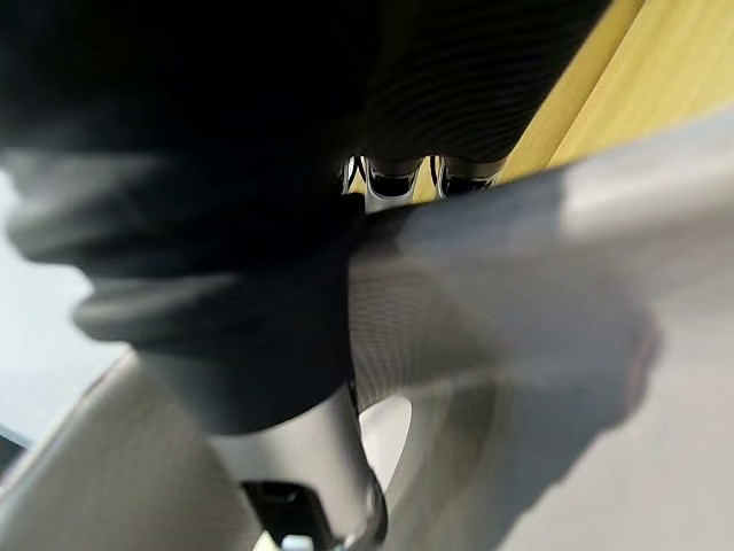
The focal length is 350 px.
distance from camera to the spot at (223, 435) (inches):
2.4
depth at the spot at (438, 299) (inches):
3.5
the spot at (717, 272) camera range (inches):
3.0
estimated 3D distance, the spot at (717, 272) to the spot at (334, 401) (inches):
3.5
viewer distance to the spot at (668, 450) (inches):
3.2
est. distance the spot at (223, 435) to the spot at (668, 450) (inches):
4.0
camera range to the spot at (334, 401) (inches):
2.5
